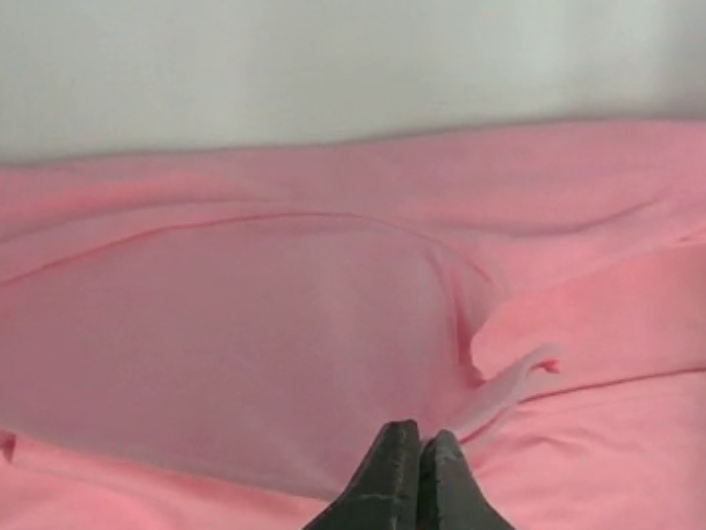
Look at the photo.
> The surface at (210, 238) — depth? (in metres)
0.345m.
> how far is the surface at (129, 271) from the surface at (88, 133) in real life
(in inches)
2.1in.
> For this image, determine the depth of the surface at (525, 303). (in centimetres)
41.3cm.
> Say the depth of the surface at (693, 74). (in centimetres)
45.5cm.
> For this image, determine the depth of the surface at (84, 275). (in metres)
0.324m.
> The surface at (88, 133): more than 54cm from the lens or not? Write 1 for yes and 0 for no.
0
